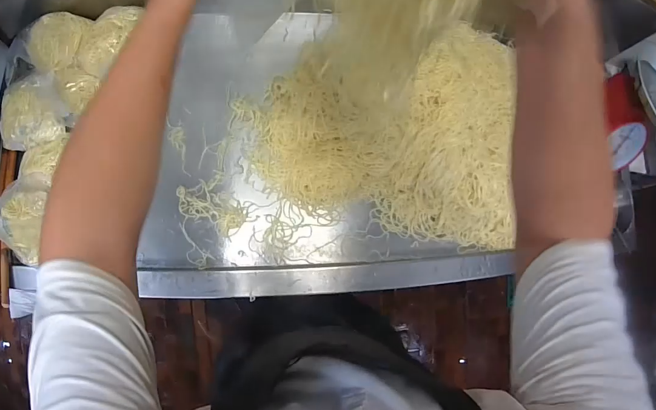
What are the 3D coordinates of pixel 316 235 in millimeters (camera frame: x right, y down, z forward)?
(-22, 59, 721)

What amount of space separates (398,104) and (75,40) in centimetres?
66.2

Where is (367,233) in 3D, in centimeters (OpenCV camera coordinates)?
(7.8, 5.6, 73.7)

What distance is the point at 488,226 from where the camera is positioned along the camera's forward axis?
749mm

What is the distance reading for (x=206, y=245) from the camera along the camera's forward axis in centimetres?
68.3

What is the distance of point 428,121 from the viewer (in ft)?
2.237

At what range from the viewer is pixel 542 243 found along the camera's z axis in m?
0.300

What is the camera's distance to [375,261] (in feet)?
2.401

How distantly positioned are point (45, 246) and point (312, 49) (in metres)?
0.576

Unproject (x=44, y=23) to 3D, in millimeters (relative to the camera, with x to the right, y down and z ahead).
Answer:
(-585, -381, 542)

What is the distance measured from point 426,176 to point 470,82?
216mm

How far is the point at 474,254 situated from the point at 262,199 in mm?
465

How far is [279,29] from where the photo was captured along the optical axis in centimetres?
76.5

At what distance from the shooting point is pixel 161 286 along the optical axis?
63.1 centimetres

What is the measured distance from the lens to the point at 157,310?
1.375 m

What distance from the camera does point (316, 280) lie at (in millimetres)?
686

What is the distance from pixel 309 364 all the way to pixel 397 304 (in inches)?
51.23
